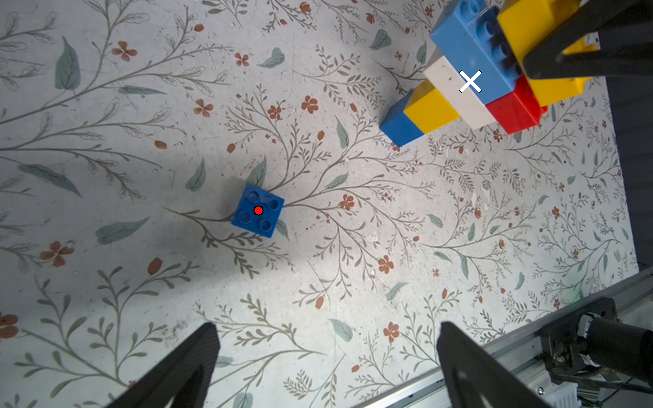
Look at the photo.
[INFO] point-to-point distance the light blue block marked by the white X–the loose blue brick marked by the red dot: 175 millimeters
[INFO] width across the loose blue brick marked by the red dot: 32 millimeters
